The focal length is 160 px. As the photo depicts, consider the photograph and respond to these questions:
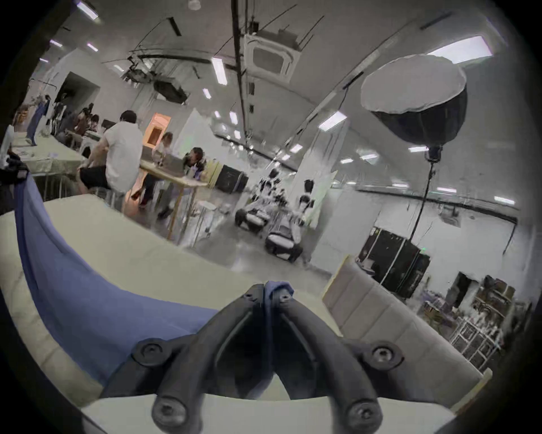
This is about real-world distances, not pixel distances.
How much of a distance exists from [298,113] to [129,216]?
7391 millimetres

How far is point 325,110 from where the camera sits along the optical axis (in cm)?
530.0

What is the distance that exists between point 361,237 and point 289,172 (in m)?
6.240

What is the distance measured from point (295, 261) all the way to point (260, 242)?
2.684 ft

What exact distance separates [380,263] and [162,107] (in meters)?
9.952

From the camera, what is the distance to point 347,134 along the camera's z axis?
236.27 inches

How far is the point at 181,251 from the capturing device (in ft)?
2.870

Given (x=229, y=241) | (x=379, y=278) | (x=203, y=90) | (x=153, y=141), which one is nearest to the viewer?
(x=229, y=241)

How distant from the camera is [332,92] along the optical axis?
316.8 centimetres

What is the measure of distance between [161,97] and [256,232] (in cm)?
773.1

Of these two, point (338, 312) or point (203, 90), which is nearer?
point (338, 312)

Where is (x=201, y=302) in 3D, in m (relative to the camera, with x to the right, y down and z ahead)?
(-0.298, 0.368, 0.588)

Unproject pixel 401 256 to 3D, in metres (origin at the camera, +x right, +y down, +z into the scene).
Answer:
(3.138, 0.936, 2.968)

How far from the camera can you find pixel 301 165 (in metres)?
5.811

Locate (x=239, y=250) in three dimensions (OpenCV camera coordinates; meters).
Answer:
(-0.506, 0.530, 2.498)

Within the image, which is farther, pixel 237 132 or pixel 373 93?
pixel 237 132

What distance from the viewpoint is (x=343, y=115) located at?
9.723 ft

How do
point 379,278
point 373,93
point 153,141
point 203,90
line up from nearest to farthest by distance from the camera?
1. point 373,93
2. point 379,278
3. point 153,141
4. point 203,90

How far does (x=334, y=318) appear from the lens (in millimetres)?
838

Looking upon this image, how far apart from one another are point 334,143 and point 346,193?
12.151 ft

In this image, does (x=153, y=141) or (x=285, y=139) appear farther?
(x=285, y=139)

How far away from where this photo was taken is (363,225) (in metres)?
2.917

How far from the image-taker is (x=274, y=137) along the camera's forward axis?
834.4cm
